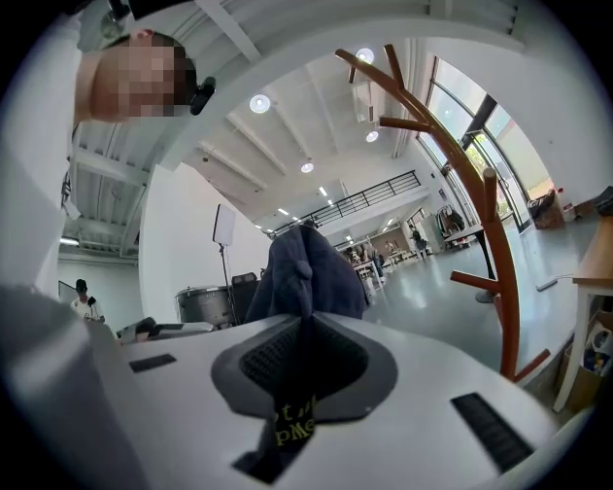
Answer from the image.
Guess how far the spot at (360, 125) is from the lens.
Answer:
Around 4.25 m.
Guess how far the spot at (348, 173) is from the lens.
Answer:
Around 5.84 m.
Guess how far the spot at (397, 144) is from the lens.
Answer:
Around 4.38 m.
Guess how far the spot at (254, 116) is from the lens.
Answer:
Around 3.62 m.
Guess how far the spot at (208, 158) is from the lens.
Answer:
Around 4.43 m.
Guess how far the spot at (392, 318) is from the lens.
Answer:
Around 1.76 m.
How much distance lies between the spot at (397, 144) and the spot at (348, 173), point to point?
Answer:
Around 2.34 m.
